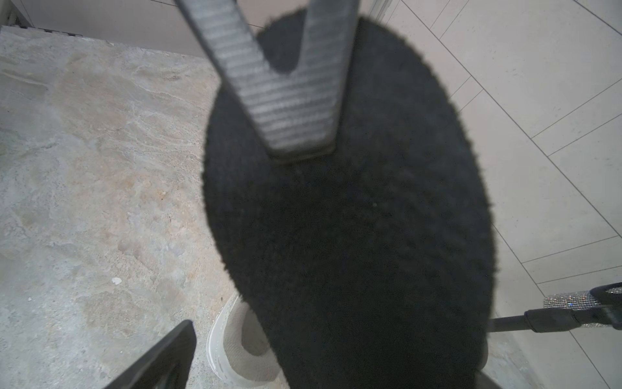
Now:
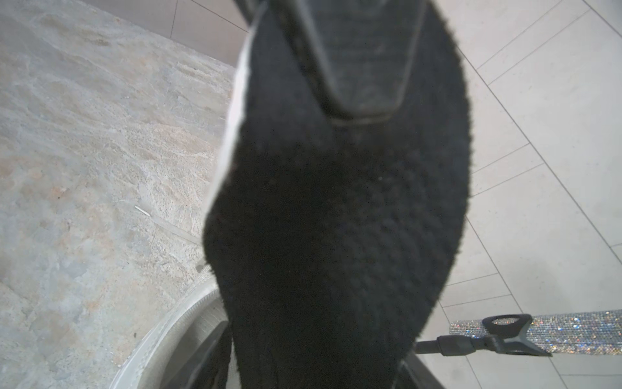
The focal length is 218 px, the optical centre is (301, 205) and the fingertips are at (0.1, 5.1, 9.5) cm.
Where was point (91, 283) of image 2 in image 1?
[189, 260]
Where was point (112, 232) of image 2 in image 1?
[198, 222]
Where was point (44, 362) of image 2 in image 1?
[167, 314]
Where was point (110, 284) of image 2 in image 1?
[201, 260]
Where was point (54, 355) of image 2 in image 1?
[172, 309]
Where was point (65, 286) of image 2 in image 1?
[173, 261]
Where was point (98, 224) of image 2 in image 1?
[188, 216]
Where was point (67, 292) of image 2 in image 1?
[174, 266]
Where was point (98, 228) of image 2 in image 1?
[188, 219]
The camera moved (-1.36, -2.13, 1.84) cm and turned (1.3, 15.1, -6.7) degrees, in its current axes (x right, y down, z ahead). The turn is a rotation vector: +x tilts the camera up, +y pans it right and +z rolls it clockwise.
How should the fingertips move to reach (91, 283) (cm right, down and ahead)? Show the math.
Match in image 1: (189, 260)
Lens distortion: small
With the camera's turn undone = (189, 260) rotated by (-1.3, -15.1, 6.7) degrees = (94, 257)
Disparity in y = 257 - 283 = -26 px
Pixels from centre = 257 - 205 = 52 px
Depth = (focal length · move down - pixels from centre · move ahead) / disparity = (218 · (-2.13) - 52 · 1.84) / (-26) = (-464.34 - 95.68) / (-26) = -560.02 / (-26) = 21.5 cm
Right of the camera ≈ -20.7 cm
Down from the camera ≈ 7.1 cm
From the fingertips = (right, down, depth) - fingertips = (-20.7, 7.1, 21.5) - (0.1, 5.1, 9.5) = (-20.8, 2.0, 12.0) cm
If I closed now, would that point be between the fingertips? no
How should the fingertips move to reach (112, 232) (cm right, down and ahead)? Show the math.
Match in image 1: (198, 222)
Lens distortion: small
With the camera's turn undone = (198, 222) rotated by (-1.3, -15.1, 6.7) degrees = (113, 212)
Disparity in y = 212 - 232 = -20 px
Pixels from centre = 212 - 205 = 7 px
Depth = (focal length · move down - pixels from centre · move ahead) / disparity = (218 · (-2.13) - 7 · 1.84) / (-20) = (-464.34 - 12.88) / (-20) = -477.22 / (-20) = 23.9 cm
Right of the camera ≈ -20.6 cm
Down from the camera ≈ 2.7 cm
From the fingertips = (right, down, depth) - fingertips = (-20.6, 2.7, 23.9) - (0.1, 5.1, 9.5) = (-20.7, -2.4, 14.4) cm
If I closed now, would that point be between the fingertips? no
